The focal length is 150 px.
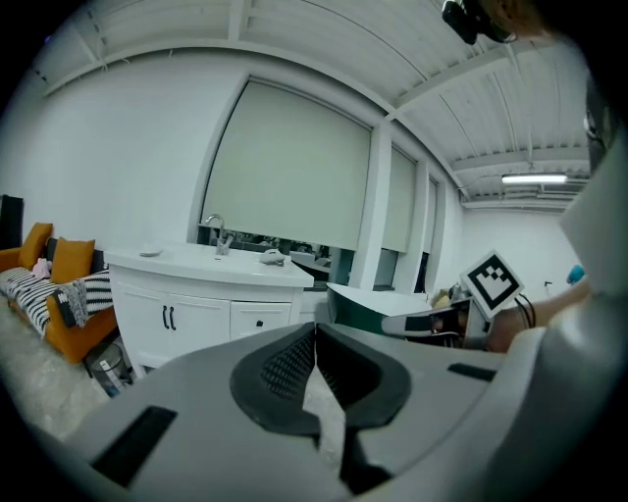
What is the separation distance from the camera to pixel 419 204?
1.98m

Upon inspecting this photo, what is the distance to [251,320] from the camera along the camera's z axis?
651mm

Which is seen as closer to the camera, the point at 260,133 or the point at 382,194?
the point at 260,133

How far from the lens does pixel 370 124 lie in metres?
1.52

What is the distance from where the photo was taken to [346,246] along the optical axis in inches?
63.42

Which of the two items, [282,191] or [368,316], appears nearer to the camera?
[368,316]

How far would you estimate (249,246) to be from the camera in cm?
130.8

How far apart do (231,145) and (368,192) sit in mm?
1493

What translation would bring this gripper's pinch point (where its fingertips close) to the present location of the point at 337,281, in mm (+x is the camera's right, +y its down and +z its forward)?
(305, 368, 1859)

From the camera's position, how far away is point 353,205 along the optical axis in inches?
62.50

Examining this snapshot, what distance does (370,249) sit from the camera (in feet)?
5.04

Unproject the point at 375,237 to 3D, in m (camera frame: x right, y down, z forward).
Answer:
(0.671, -0.144, 1.548)

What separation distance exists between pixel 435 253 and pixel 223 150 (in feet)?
11.39

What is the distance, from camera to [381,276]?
2148 mm

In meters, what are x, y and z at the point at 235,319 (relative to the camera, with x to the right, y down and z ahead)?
(-0.369, 0.324, 0.620)

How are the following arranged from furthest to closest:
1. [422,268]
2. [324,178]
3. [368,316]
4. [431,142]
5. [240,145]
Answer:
1. [422,268]
2. [431,142]
3. [324,178]
4. [240,145]
5. [368,316]

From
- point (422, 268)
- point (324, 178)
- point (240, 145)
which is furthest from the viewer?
point (422, 268)

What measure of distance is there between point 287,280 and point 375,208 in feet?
4.30

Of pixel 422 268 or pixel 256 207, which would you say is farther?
pixel 422 268

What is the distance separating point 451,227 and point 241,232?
372.9 cm

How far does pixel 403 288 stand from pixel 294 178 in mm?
2152

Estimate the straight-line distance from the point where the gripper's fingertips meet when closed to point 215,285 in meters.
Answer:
0.64

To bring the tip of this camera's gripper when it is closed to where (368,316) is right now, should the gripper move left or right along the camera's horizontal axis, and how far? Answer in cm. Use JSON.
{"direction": "right", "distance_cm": 31.6}

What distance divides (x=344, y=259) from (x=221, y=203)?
1566 millimetres

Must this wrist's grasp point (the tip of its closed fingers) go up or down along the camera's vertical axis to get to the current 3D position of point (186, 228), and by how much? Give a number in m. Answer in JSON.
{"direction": "up", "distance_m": 0.208}

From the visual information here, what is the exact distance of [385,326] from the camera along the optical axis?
18.0 centimetres

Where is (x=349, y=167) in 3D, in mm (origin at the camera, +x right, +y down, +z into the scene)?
(405, -949, 1521)
